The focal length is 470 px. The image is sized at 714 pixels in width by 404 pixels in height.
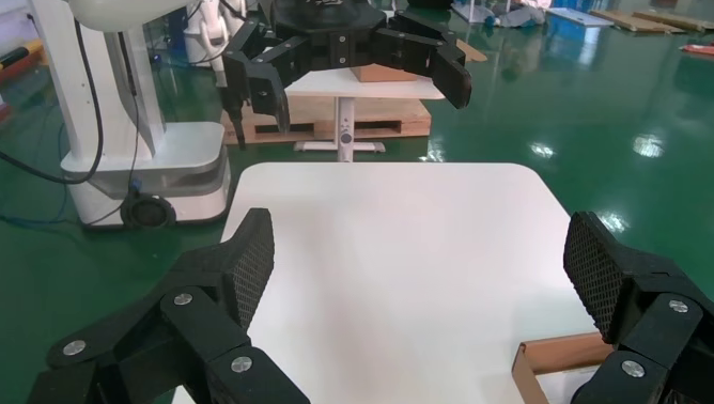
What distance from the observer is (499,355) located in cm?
54.9

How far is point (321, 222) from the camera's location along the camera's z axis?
0.786 meters

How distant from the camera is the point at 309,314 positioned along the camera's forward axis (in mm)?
621

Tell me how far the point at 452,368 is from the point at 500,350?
0.067 metres

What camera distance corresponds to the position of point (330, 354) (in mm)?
568

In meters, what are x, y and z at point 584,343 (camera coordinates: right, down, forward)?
(0.246, 0.154, 0.487)

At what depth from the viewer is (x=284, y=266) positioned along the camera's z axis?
701mm

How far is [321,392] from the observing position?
1.718 feet

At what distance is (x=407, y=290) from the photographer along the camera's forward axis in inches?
25.46

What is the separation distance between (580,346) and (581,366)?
0.108 ft

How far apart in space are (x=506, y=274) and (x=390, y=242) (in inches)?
7.22

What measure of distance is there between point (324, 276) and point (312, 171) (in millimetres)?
298

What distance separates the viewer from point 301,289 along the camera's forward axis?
0.662 m

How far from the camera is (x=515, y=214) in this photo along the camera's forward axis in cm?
78.5

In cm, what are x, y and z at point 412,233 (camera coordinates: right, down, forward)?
(9.0, 5.1, 75.1)

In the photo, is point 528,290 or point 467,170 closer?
point 528,290

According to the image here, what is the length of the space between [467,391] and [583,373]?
0.431 feet

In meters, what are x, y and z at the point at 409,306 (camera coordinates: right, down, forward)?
(0.072, 0.140, 0.624)

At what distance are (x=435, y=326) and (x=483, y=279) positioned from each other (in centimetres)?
11.5
